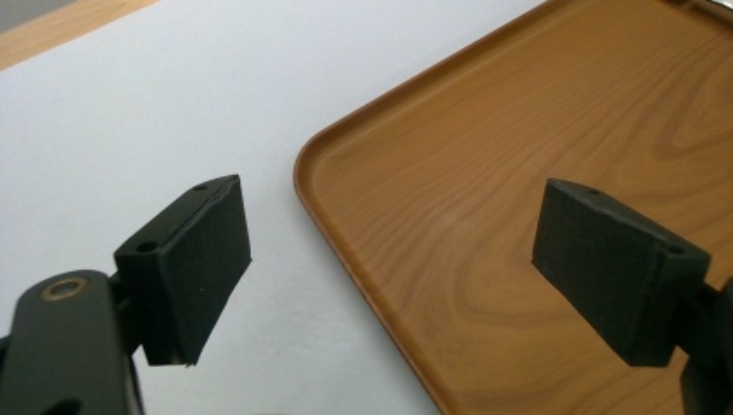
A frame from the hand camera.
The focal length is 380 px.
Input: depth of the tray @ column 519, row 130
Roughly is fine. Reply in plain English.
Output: The camera is 22 centimeters from the tray @ column 519, row 130.
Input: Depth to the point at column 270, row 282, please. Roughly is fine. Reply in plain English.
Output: It's roughly 20 centimeters from the lens.
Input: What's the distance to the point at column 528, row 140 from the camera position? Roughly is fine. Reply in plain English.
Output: Roughly 22 centimeters from the viewpoint.
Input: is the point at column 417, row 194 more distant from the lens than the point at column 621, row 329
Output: yes
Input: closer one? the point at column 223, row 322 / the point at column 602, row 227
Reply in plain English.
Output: The point at column 602, row 227 is the nearer one.
